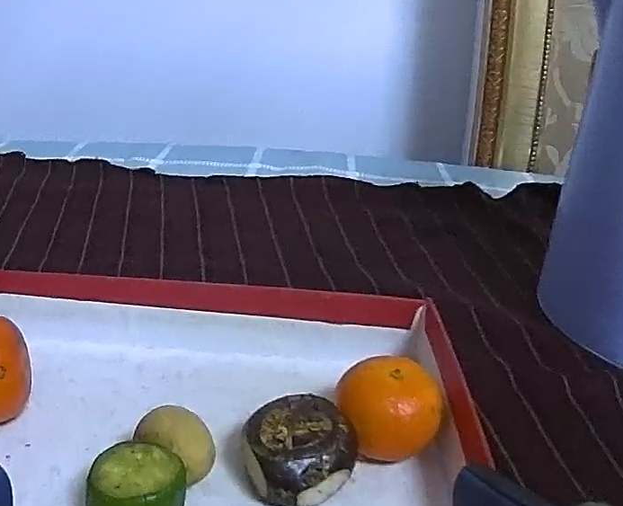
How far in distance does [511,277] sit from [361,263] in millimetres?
98

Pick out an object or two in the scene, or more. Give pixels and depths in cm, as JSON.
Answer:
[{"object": "fruits", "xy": [136, 497], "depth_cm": 18.4}]

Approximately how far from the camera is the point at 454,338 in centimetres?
33.8

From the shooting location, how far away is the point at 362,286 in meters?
0.384

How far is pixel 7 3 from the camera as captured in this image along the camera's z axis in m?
0.849

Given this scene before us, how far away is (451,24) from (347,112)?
0.179 metres

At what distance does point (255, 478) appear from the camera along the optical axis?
0.718ft

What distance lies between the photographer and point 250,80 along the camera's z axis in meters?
0.858

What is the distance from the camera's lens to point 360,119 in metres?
0.860

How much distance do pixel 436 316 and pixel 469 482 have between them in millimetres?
174

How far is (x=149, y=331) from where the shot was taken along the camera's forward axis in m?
0.301

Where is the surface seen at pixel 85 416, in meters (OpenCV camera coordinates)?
(-0.091, 0.066, 0.255)

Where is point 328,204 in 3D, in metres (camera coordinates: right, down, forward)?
(0.013, -0.037, 0.509)

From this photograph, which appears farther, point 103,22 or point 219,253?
point 103,22

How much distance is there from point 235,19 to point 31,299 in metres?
0.625

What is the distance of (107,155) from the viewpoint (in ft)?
2.009

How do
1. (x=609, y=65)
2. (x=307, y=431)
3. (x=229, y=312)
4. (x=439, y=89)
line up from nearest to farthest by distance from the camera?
(x=307, y=431) < (x=229, y=312) < (x=609, y=65) < (x=439, y=89)

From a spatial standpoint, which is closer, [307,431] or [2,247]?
[307,431]
